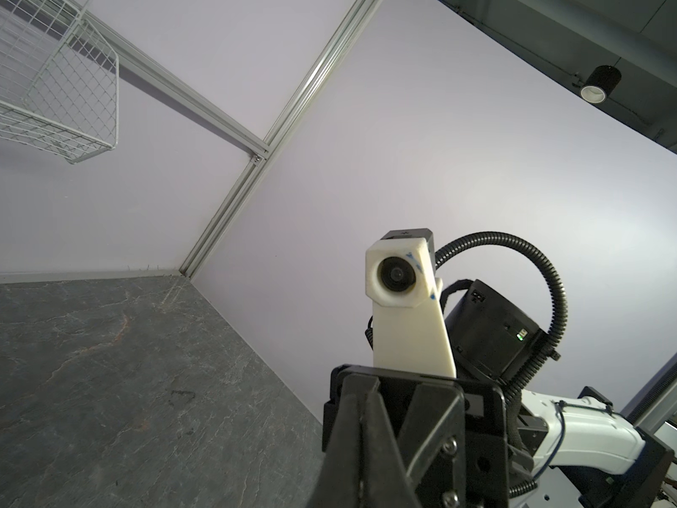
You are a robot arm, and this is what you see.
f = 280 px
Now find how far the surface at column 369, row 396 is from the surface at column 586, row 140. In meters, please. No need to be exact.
~0.79 meters
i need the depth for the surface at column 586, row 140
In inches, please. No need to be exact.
~23 inches
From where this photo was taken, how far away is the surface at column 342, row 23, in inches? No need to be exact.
~29 inches
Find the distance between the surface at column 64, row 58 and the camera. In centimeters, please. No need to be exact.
~38 centimeters
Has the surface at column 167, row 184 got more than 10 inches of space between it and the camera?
yes
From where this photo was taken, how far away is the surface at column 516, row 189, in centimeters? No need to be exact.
~63 centimeters
